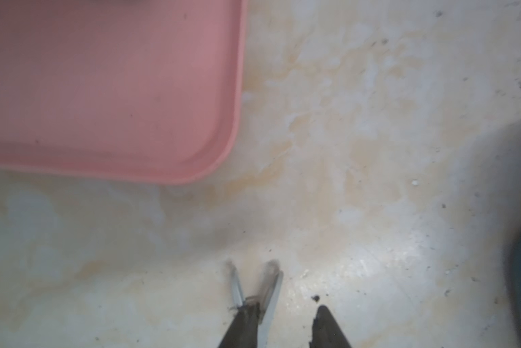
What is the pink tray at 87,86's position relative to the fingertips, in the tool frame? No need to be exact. 10 cm left / 8 cm up / 6 cm forward.
